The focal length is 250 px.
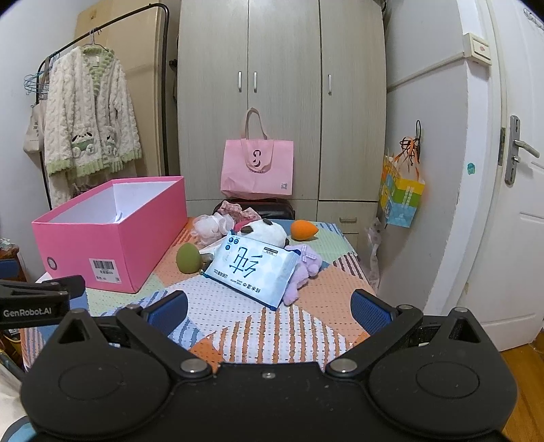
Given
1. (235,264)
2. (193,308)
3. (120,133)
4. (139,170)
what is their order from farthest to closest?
(139,170) > (120,133) > (235,264) > (193,308)

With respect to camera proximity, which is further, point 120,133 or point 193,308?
point 120,133

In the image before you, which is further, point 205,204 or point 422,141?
point 205,204

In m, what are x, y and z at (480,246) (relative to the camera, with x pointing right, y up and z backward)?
(0.714, -0.039, -0.631)

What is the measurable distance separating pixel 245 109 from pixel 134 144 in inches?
23.70

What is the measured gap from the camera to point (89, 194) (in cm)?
45.3

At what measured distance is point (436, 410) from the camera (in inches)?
1.34

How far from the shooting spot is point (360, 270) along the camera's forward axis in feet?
1.33

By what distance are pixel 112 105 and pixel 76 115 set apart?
9.55 inches

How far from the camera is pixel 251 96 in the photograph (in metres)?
1.08

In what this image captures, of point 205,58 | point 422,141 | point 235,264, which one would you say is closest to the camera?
point 235,264

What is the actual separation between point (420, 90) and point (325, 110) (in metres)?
0.48

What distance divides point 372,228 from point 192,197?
96.4 cm

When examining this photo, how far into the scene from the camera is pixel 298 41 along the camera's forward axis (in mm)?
958

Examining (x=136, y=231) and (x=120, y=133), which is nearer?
(x=136, y=231)

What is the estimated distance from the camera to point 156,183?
0.55 m

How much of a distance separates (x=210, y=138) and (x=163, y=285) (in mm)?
973

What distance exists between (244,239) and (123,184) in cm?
38.8

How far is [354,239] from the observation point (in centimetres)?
138.3

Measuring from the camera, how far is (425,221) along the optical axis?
81.1 cm

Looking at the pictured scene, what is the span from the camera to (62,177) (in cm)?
81.9

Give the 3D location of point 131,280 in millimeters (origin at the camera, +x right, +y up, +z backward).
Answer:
(-192, -64, -319)

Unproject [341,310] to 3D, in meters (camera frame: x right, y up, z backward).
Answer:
(0.097, -0.099, -0.313)
